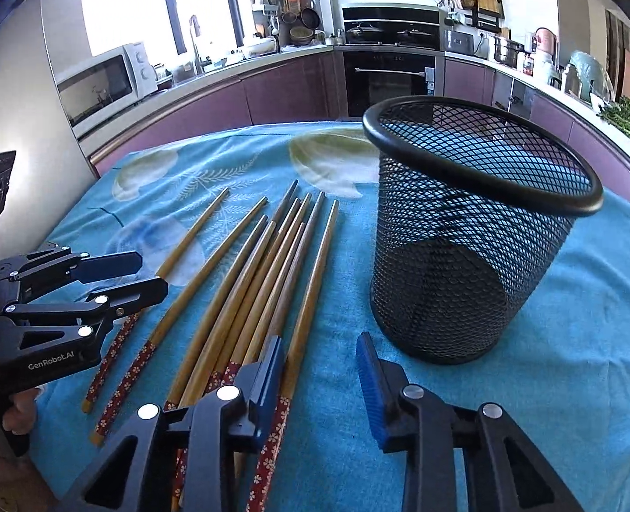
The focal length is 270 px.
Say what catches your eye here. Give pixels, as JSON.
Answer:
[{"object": "empty black wire-mesh cup", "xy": [461, 245]}]

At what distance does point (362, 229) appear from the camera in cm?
18.2

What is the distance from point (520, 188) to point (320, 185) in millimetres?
193

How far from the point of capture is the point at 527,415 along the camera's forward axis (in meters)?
0.081

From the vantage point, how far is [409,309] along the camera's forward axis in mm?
104

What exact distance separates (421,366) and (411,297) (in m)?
0.041

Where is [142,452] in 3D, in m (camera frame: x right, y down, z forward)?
(-0.044, 0.048, 0.043)

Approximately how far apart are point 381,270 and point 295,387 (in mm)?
66

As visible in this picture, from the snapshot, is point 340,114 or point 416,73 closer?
point 416,73

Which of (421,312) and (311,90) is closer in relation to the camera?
(421,312)

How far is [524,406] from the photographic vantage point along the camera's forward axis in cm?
8.5

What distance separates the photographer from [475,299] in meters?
0.079

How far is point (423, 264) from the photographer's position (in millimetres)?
83

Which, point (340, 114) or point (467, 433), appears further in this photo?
point (340, 114)

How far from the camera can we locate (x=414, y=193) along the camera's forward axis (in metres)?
0.070

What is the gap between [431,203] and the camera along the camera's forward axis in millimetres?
67

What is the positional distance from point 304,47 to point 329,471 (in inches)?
103.52

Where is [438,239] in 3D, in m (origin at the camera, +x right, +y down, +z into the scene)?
(0.036, -0.005, 0.073)
